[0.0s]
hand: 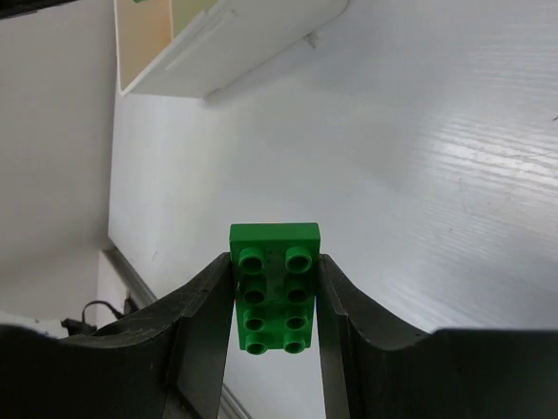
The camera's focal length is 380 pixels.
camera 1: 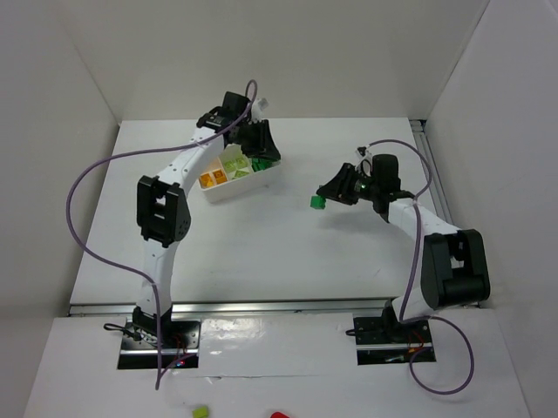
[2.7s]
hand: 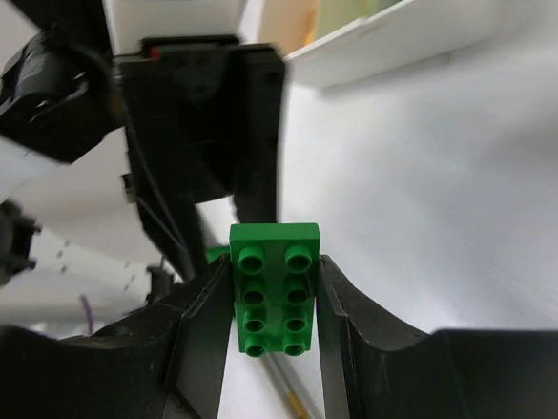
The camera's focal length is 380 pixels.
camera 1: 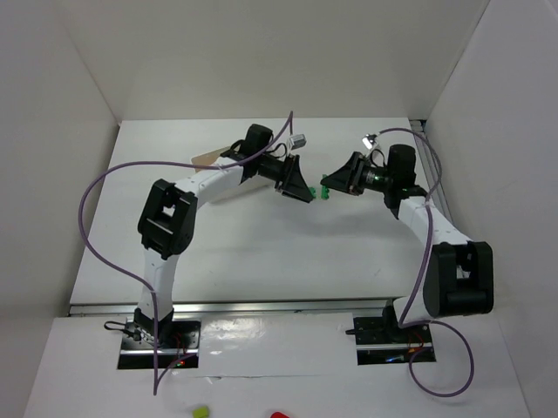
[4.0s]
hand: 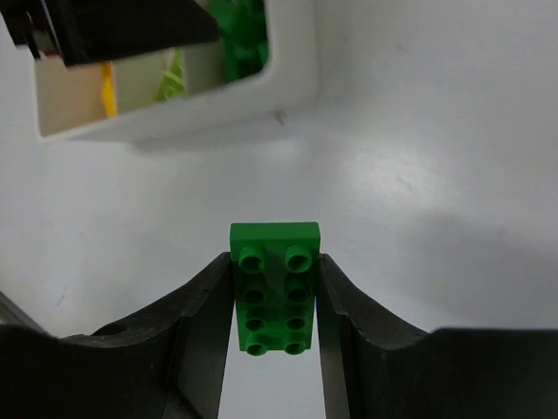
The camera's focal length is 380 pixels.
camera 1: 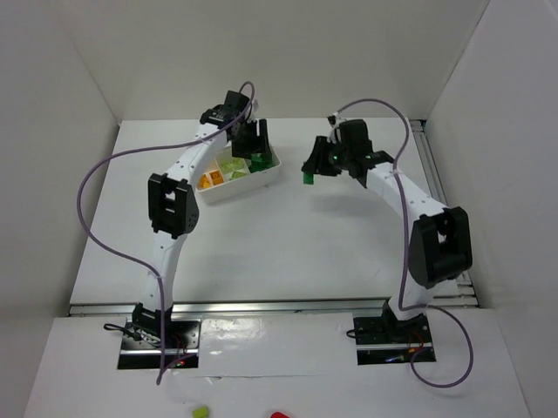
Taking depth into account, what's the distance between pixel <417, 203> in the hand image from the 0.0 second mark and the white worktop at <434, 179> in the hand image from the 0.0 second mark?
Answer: 2.0 cm
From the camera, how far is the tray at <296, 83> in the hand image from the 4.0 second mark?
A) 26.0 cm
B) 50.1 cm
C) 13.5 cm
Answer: A)
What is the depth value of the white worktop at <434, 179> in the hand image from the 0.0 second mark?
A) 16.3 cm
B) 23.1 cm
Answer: B)
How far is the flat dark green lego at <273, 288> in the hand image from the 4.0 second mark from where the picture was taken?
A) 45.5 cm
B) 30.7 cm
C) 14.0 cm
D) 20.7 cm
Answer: C)
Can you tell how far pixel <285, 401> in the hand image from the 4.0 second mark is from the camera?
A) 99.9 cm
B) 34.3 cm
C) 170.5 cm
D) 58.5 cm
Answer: B)
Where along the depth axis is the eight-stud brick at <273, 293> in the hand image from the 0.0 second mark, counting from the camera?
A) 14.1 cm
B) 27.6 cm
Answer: A)
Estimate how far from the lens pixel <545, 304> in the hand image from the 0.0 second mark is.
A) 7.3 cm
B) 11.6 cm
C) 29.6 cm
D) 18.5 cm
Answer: D)
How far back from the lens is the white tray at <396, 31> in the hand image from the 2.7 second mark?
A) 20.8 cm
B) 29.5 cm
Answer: B)
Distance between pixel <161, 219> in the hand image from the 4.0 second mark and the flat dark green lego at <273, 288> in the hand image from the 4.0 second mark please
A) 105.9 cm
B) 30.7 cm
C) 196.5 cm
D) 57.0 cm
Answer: B)
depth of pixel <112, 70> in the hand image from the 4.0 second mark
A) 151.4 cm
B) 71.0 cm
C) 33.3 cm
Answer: C)
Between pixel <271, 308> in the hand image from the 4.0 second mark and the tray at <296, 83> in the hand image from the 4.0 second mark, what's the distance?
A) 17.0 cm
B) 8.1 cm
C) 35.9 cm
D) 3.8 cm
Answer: A)
